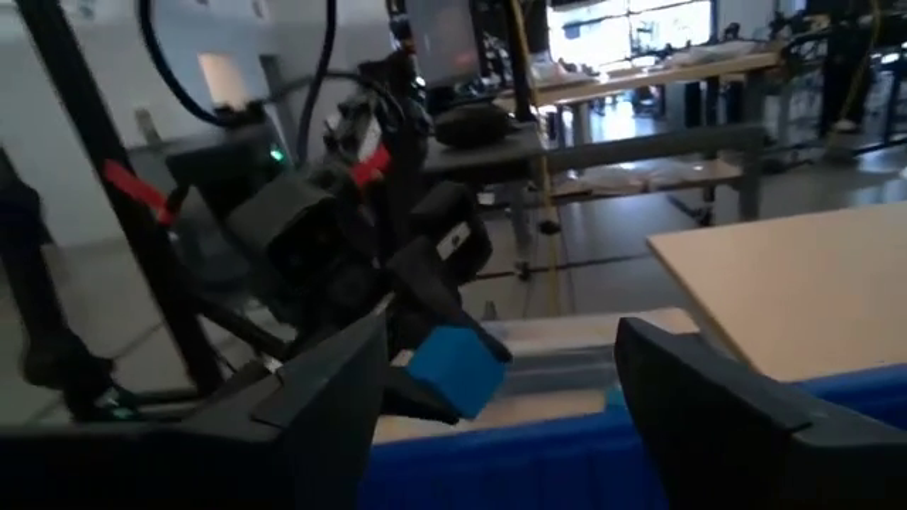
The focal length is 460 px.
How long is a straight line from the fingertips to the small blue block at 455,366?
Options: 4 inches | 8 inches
4 inches
